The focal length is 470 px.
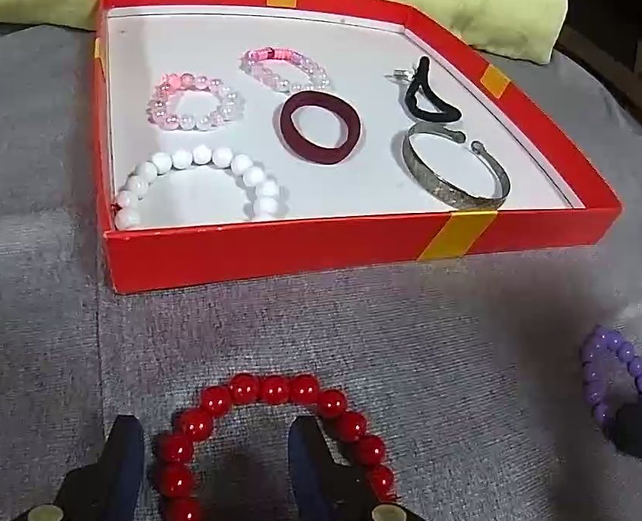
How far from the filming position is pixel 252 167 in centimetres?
19.1

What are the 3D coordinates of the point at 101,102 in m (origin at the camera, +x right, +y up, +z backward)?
(-0.091, 0.072, -0.179)

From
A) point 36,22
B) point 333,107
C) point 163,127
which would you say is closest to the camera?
point 163,127

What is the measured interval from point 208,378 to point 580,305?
0.179 metres

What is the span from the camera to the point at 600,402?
16.5 centimetres

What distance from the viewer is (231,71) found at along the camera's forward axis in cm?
25.7

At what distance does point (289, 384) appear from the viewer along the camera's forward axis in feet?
0.451

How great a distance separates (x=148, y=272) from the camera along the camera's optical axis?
145 mm

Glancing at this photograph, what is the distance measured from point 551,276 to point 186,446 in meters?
0.186

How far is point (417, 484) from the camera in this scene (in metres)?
0.128

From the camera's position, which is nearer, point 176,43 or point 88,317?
point 88,317

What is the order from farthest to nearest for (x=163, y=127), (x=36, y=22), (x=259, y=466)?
(x=36, y=22) → (x=163, y=127) → (x=259, y=466)

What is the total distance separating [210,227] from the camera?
13.9 centimetres

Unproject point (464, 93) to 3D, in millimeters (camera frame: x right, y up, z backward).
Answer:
(112, 124, -324)

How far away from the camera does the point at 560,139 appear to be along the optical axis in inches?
10.52

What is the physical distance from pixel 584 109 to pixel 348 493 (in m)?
0.523

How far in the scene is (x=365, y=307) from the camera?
0.169m

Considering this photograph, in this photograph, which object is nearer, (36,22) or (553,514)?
(553,514)

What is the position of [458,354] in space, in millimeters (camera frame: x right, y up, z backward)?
(52, -33, -166)

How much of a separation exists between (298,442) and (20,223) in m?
0.138

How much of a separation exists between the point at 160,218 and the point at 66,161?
6.3 cm
